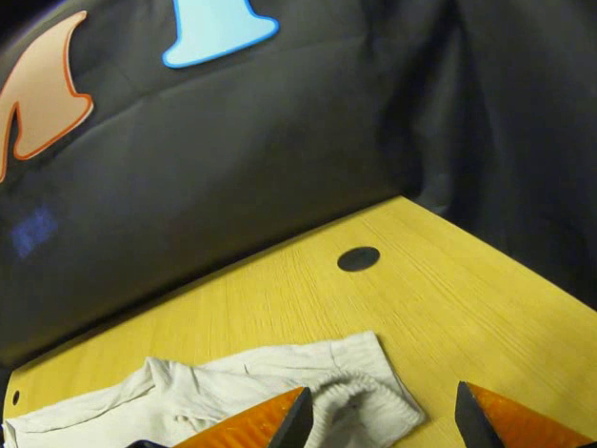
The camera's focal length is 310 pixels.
distance from camera to the spot at <400, 212>?
A. 462 millimeters
B. 216 millimeters
A. 462 millimeters
distance from camera to the spot at <173, 317>?
A. 394 millimeters
B. 838 millimeters
C. 185 millimeters
D. 1784 millimeters
A. 394 millimeters
distance from camera to the spot at <460, 299>?
A. 381 millimeters
B. 253 millimeters
C. 575 millimeters
B. 253 millimeters
distance from camera to the spot at <460, 338>?
A. 98 millimeters
B. 211 millimeters
C. 46 millimeters
D. 453 millimeters
B. 211 millimeters
distance from camera to the spot at <360, 250>?
A. 395 millimeters
B. 234 millimeters
A. 395 millimeters
